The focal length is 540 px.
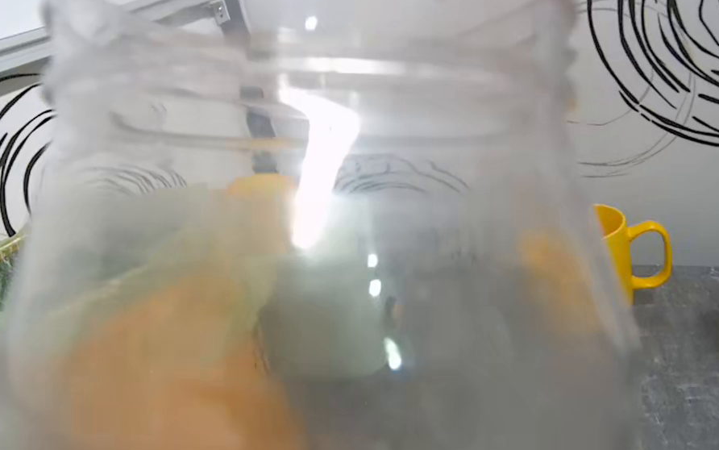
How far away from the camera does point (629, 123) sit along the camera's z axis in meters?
0.630

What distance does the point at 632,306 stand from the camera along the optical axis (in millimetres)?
571

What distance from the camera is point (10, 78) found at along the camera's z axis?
58.9 cm

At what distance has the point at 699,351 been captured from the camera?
500 mm

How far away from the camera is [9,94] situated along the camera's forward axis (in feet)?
1.933

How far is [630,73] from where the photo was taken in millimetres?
608

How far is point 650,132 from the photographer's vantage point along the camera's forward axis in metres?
0.623
